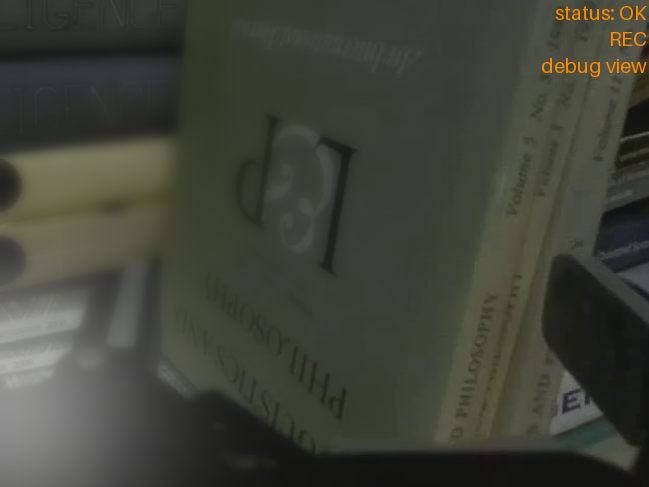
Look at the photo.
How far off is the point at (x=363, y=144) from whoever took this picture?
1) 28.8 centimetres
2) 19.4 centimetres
2
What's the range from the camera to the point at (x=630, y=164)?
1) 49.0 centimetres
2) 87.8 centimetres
1
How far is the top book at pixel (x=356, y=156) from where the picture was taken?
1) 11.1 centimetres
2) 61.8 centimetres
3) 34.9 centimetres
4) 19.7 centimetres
4
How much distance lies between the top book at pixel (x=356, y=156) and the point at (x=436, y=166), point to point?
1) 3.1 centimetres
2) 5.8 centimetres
1
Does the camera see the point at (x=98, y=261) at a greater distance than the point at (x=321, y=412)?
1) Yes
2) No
1
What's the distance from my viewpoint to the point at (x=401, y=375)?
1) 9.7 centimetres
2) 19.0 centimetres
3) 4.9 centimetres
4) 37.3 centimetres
2
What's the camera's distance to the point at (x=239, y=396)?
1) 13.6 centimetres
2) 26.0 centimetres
2
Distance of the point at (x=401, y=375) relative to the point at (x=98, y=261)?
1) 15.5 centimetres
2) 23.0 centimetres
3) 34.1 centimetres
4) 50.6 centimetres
1
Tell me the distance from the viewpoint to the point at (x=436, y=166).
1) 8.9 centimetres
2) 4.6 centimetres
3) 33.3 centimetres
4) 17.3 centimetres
4
